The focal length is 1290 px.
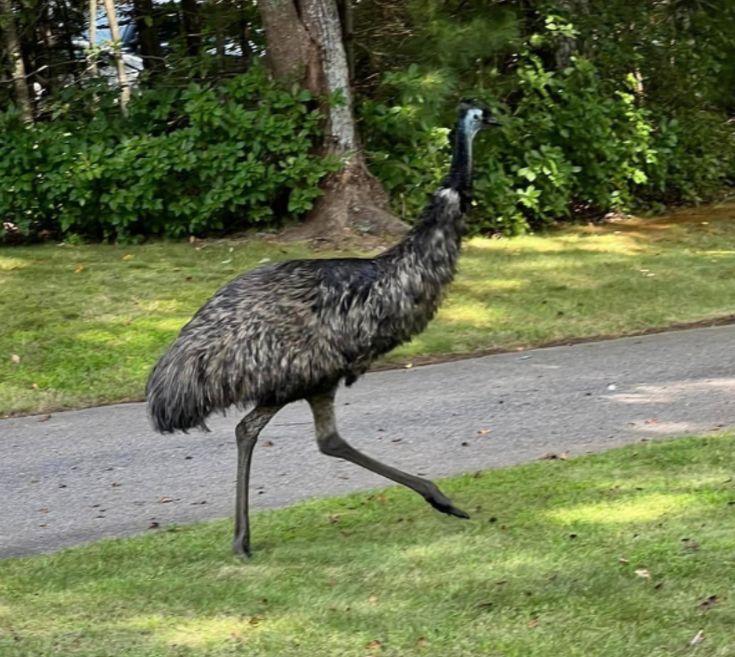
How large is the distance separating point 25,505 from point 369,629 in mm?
3018

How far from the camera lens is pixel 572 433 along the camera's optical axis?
7.97m

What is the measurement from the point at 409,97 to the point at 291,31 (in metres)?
1.48

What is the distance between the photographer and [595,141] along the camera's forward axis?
50.8 feet

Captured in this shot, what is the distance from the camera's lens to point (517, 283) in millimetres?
12648

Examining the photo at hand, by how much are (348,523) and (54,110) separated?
10023mm

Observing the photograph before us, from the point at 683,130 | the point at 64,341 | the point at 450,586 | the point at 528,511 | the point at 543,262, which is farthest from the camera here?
the point at 683,130

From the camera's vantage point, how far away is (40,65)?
1634 cm

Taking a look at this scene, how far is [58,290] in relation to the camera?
12141mm

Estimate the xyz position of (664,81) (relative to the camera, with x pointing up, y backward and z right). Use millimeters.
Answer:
(3250, -16906, 3909)

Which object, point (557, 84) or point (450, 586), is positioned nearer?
point (450, 586)

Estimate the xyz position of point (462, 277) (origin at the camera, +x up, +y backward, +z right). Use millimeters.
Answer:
(504, -12820, 948)

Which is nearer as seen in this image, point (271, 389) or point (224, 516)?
point (271, 389)

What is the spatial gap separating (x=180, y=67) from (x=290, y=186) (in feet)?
7.44

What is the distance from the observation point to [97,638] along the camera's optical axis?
4797 millimetres

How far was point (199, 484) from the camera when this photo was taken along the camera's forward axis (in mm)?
7332

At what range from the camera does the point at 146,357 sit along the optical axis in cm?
1051

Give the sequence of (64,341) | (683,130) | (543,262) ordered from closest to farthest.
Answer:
(64,341) → (543,262) → (683,130)

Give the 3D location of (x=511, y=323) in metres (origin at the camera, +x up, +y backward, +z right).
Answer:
(0.05, -11.38, 1.28)

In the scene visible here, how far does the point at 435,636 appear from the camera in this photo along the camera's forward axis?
467 cm

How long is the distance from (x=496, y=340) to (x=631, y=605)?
6.20 meters

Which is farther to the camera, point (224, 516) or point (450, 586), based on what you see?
point (224, 516)

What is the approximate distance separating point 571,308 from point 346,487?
17.1ft
